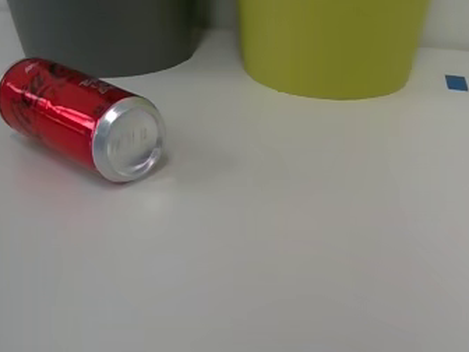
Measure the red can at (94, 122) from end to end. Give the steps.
Real span ≈ 11.0 cm
Opposite edges: (3, 77), (160, 156)
Apparent span = √((160 − 3)² + (156 − 77)²) = 176 px
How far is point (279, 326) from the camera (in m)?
0.247
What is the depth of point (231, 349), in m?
0.234
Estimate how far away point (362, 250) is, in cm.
29.6
